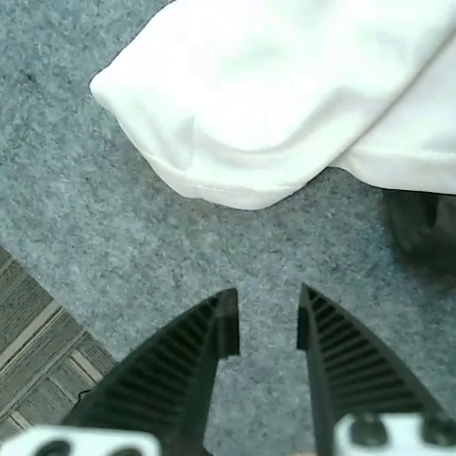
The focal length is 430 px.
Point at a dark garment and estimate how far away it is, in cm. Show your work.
Pixel: (440, 230)
Edges: (437, 269), (442, 195)
Span in pixels = sqrt((442 - 437)**2 + (269 - 195)**2) = 74 px
Real span ~ 3.3 cm
Depth = focal length * real span / span in pixels = 430 * 3.3 / 74 = 19.2 cm
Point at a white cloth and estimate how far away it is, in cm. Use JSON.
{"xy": [241, 97], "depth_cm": 17.0}
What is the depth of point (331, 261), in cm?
20.4
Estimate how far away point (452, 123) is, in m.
0.165
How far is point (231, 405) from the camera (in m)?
0.222
